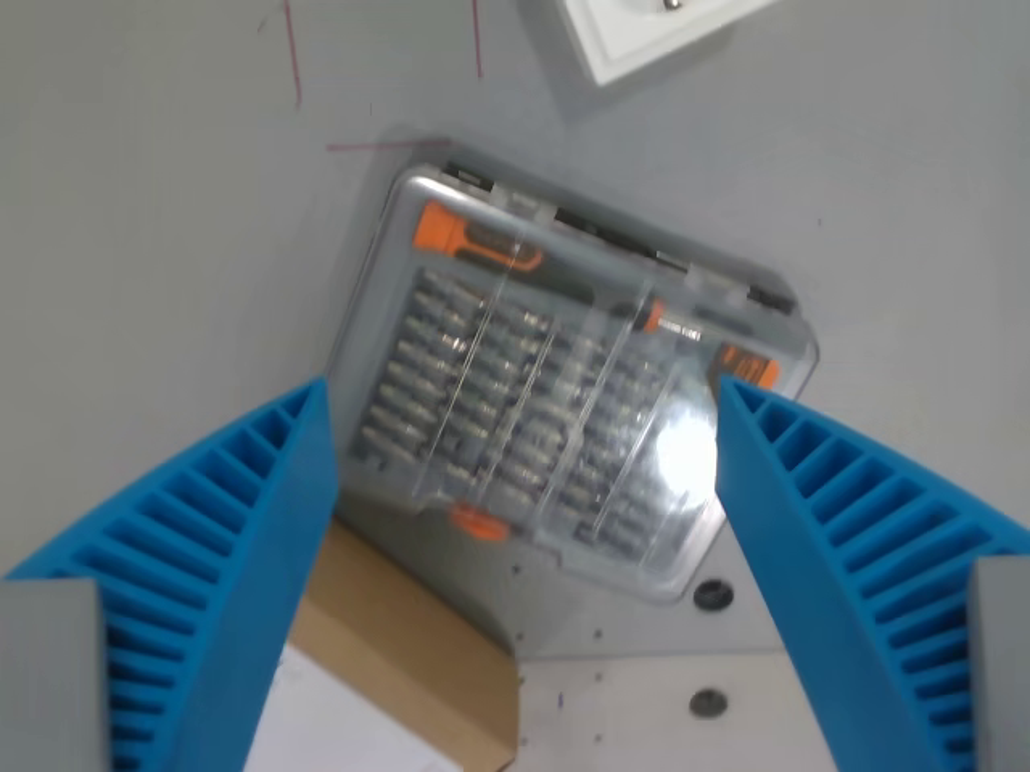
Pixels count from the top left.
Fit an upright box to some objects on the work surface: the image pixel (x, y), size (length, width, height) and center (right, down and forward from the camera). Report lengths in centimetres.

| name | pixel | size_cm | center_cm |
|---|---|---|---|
| clear plastic screwdriver kit | [507, 362] | [16.7, 13.7, 2.5] | [1.5, 0.1, 38.6] |

